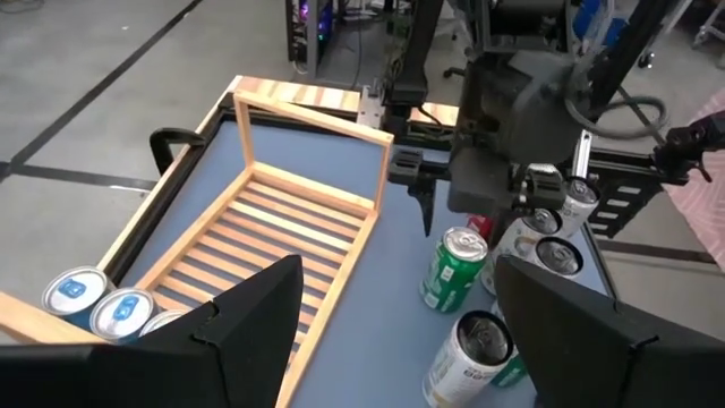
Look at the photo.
Query: how far to strafe and how far to raise or lower to aim at the silver can @ column 82, row 285
(Unit: inches)
Result: Left by 10.7 inches and down by 4.9 inches.
Query: Gripper needs to face the silver-topped can @ column 125, row 311. What's the shift across and up/down, in inches?
Result: Left by 8.5 inches and down by 5.2 inches.
Query: so is the green aluminium Sprite can @ column 461, row 248 left of the tool tip or what
Result: No.
Query: Is the gripper going to be short of the green aluminium Sprite can @ column 461, row 248 even after moving 19 inches in the direction it points?
Result: No.
Query: what depth is the silver can @ column 82, row 285 at
(Unit: inches)
Result: 13.1 inches.
